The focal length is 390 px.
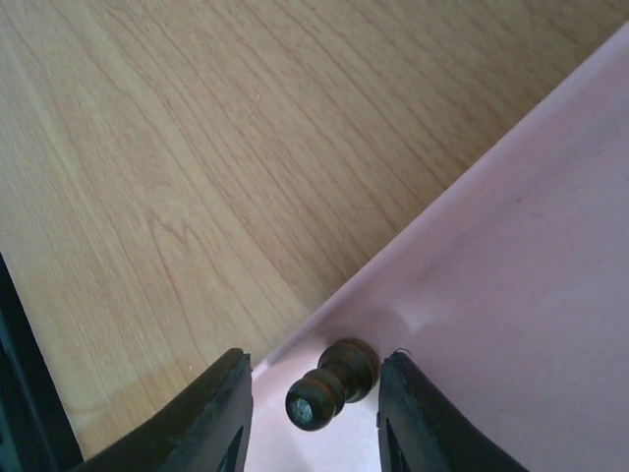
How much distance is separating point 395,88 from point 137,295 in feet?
0.421

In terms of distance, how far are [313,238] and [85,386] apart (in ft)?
0.482

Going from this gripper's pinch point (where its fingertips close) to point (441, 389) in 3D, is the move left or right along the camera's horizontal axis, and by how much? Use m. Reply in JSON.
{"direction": "right", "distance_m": 0.030}

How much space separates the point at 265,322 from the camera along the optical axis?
124 millimetres

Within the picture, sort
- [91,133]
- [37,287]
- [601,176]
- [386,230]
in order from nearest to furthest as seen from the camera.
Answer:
[601,176], [386,230], [91,133], [37,287]

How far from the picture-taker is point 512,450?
8.6 cm

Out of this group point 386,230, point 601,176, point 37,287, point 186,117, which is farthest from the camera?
point 37,287

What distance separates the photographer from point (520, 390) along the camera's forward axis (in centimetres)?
8.5

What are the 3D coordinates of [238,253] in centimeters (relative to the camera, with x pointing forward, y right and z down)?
(12.9, -2.6, 0.6)

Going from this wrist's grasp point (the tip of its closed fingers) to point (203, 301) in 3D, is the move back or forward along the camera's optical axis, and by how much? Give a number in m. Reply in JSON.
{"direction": "forward", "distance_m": 0.043}

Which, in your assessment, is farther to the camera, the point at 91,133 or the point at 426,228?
the point at 91,133

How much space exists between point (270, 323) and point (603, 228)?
3.57 inches

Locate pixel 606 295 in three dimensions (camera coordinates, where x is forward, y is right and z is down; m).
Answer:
(0.076, 0.058, 0.012)

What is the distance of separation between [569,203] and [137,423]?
0.577 feet

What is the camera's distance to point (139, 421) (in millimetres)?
161

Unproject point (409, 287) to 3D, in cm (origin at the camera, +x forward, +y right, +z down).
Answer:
(9.7, 2.4, 1.3)

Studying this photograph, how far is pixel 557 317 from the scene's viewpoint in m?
0.081

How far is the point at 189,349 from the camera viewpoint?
0.144m

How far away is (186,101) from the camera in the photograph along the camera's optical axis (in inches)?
5.48

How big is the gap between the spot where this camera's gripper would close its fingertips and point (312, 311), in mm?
23

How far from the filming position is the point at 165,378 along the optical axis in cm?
15.1

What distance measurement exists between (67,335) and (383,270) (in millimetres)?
173

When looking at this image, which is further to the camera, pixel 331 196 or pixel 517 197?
pixel 331 196

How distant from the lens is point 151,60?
14.8 cm

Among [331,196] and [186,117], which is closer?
[331,196]

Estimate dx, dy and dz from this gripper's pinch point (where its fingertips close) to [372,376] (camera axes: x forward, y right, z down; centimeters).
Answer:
(0.3, 1.4, 0.2)
